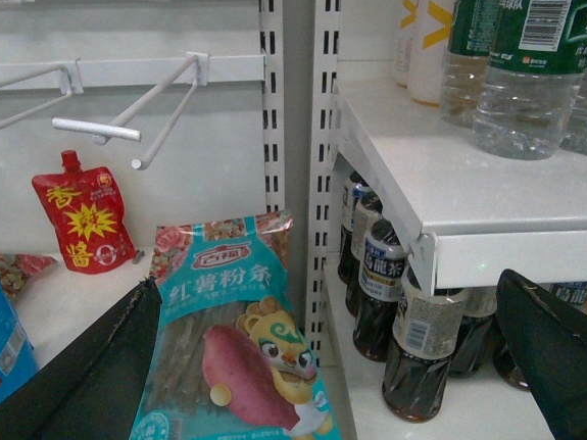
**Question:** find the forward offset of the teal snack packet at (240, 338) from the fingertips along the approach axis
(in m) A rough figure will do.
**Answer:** 0.21m

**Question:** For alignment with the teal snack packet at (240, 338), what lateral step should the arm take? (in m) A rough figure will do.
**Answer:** left by 0.06m

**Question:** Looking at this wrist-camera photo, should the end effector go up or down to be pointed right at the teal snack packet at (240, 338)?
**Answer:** down

